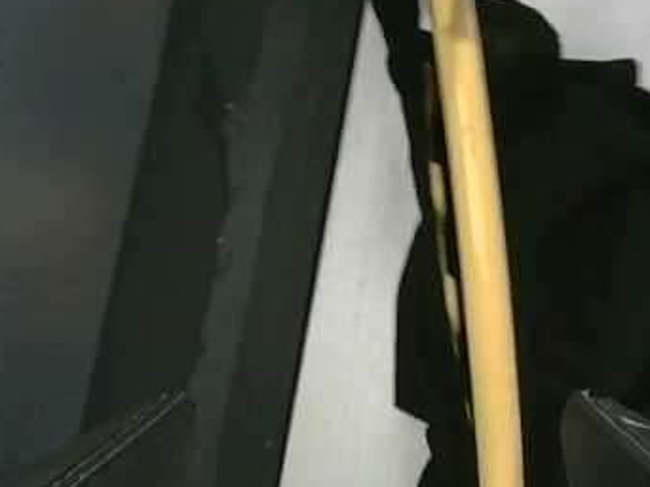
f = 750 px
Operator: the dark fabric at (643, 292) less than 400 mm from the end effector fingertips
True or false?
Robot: True.
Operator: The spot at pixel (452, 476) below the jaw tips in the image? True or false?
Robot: True.
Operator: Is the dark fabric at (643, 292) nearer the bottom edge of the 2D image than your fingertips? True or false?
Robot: False.
